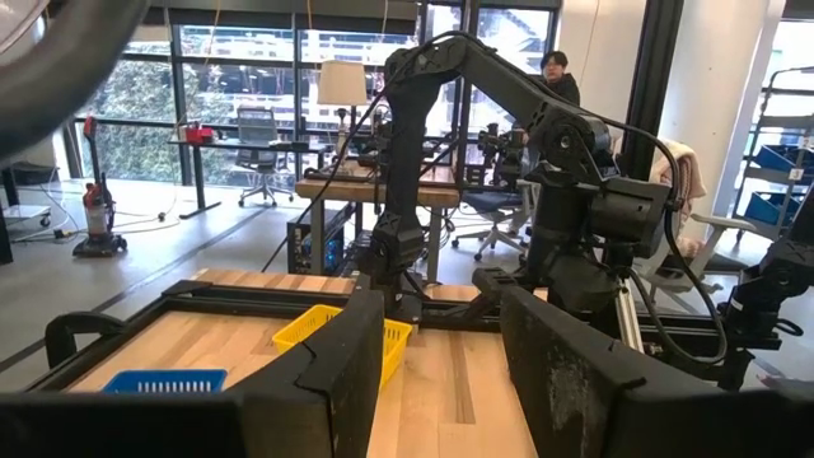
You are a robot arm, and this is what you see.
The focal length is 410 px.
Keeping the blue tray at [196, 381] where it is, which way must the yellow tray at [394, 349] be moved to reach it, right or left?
left

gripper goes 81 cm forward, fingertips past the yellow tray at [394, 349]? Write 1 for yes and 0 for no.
1

